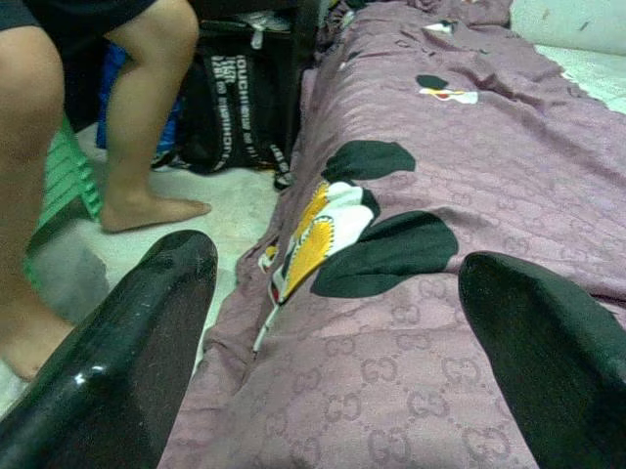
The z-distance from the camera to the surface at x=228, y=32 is 38.7 inches.
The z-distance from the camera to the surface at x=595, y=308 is 2.7 inches.
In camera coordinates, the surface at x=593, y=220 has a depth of 12.8 inches.
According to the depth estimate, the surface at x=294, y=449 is 6.5 inches from the camera.
